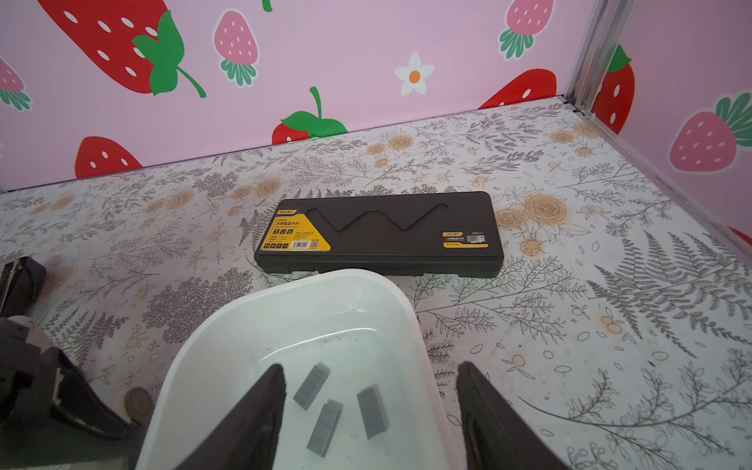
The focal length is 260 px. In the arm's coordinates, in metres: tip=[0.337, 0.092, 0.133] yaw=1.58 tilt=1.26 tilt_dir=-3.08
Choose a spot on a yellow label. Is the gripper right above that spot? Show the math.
Yellow label: pixel (293, 234)
Spot straight below the gripper: (398, 440)
Offset right in the image ≈ -0.098 m
Offset up in the image ≈ 0.171 m
Image right, in the arm's axes = (cos(yaw), sin(yaw)) = (cos(1.58), sin(1.58)) = (-0.009, 1.000)
Image up, in the arm's axes = (-sin(yaw), cos(yaw)) = (-1.000, -0.009)
Move = offset right * image right + offset up * image up = -0.098 * (-0.009, 1.000) + 0.171 * (-1.000, -0.009) = (-0.170, -0.100) m
Goal = tip + move = (0.337, 0.092) + (-0.170, -0.100) = (0.167, -0.008) m
Length of the move = sqrt((-0.170)^2 + (-0.100)^2) = 0.197 m
Lined up (within 0.02 m)? 0.197 >= 0.02, so no
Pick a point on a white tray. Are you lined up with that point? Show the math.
White tray: pixel (338, 319)
Spot straight below the gripper: (398, 440)
Offset right in the image ≈ -0.042 m
Offset up in the image ≈ 0.075 m
Image right, in the arm's axes = (cos(yaw), sin(yaw)) = (cos(1.58), sin(1.58)) = (-0.009, 1.000)
Image up, in the arm's axes = (-sin(yaw), cos(yaw)) = (-1.000, -0.009)
Move = offset right * image right + offset up * image up = -0.042 * (-0.009, 1.000) + 0.075 * (-1.000, -0.009) = (-0.075, -0.043) m
Goal = tip + move = (0.337, 0.092) + (-0.075, -0.043) = (0.262, 0.049) m
Length of the move = sqrt((-0.075)^2 + (-0.043)^2) = 0.086 m
Lined up (within 0.02 m)? 0.086 >= 0.02, so no
